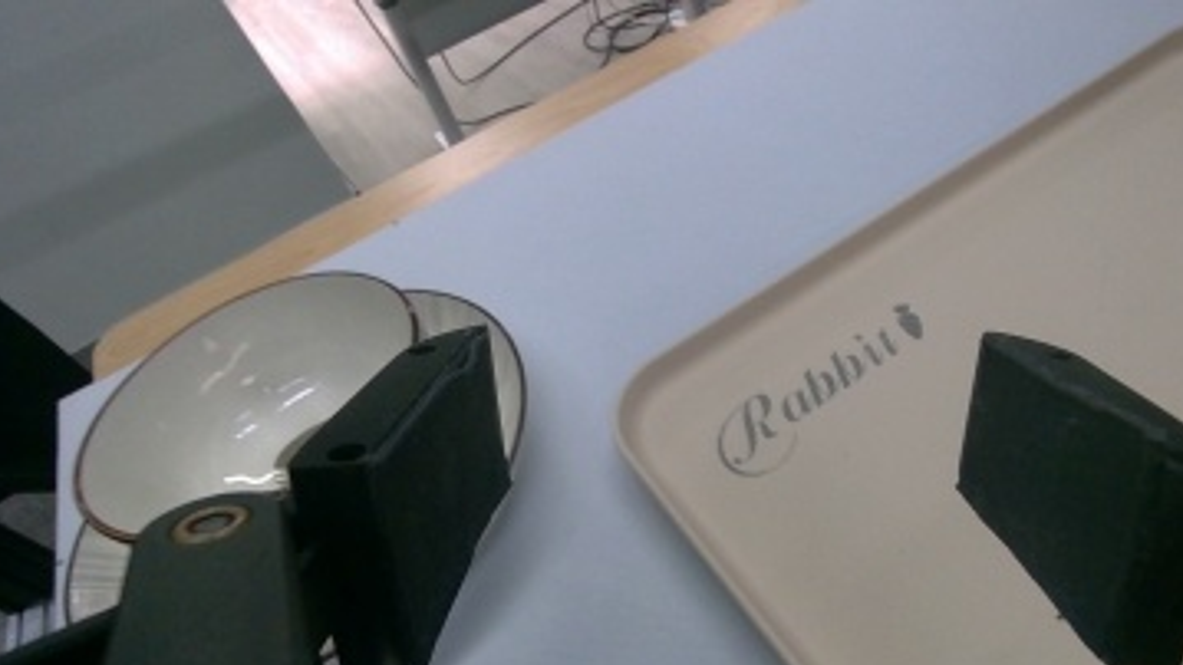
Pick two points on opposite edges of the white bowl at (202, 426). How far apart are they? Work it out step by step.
Real size ≈ 11.2 cm
Edge pixels: (106, 532), (362, 276)
Size in pixels = sqrt((362 - 106)^2 + (532 - 276)^2) = 362 px
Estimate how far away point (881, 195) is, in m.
0.341
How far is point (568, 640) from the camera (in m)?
0.229
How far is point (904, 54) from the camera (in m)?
0.421
